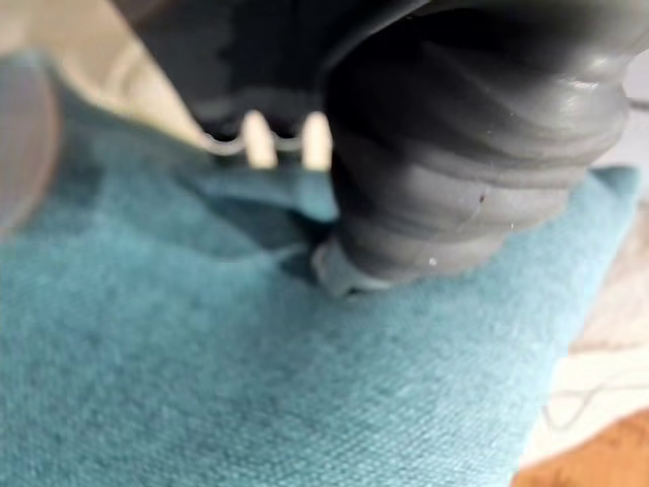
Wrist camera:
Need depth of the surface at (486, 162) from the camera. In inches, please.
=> Estimated at 2.0 in.
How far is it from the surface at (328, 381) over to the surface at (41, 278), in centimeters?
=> I get 7.5 cm.
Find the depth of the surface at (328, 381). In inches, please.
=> The surface at (328, 381) sits about 2.9 in away.
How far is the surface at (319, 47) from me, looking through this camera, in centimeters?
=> It's roughly 6.2 cm from the lens.
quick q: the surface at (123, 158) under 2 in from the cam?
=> No
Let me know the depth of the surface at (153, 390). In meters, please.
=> It's 0.072 m away.
